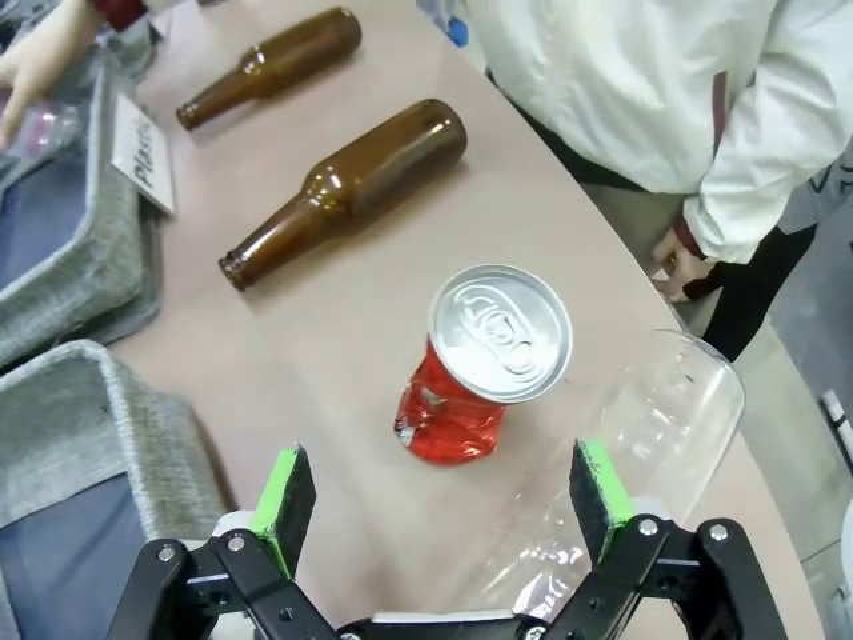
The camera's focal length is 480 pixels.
the silver can how wide
(in cm) Answer in JSON.
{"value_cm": 5.2}
Distance of the brown bottle at (351, 187) from the lens in cm? Answer in JSON.
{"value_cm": 29.9}
Estimate how far from the lens the silver can is. (in cm) Answer in JSON.
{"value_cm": 16.8}
Can you measure the brown bottle at (351, 187) to the silver can at (499, 323) in cm? Answer in JSON.
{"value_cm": 17.5}
